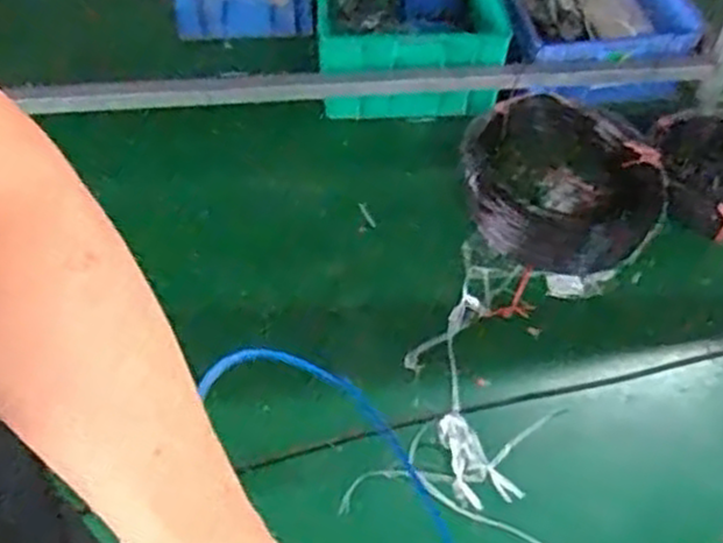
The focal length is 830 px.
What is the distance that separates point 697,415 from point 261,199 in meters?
0.926

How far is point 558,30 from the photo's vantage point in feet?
6.602

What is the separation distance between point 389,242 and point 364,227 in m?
0.061

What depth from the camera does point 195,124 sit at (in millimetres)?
1789

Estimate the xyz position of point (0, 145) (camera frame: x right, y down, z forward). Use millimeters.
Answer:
(-150, -53, 351)

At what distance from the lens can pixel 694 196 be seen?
5.382 feet

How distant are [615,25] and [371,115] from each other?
622 millimetres

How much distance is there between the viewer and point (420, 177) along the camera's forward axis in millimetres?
1768

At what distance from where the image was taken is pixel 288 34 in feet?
6.484

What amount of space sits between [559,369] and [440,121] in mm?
649

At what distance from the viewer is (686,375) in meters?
1.447

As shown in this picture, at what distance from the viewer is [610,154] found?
171.0 centimetres

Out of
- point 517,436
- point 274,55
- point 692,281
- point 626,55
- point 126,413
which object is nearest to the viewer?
point 126,413

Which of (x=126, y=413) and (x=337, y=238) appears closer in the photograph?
(x=126, y=413)

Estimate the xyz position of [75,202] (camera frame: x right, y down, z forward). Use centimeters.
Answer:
(-12.7, -3.1, 37.3)

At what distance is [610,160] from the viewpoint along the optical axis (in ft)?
5.598

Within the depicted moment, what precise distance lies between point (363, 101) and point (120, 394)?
4.819 feet

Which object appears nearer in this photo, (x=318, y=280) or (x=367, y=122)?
(x=318, y=280)

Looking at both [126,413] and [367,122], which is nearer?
[126,413]

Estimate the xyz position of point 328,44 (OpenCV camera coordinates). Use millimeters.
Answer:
(-68, -478, 1732)

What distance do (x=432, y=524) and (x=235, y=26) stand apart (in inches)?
48.35

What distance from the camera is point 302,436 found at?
136.1 centimetres

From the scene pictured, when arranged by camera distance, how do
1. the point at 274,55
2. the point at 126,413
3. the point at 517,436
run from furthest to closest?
the point at 274,55, the point at 517,436, the point at 126,413
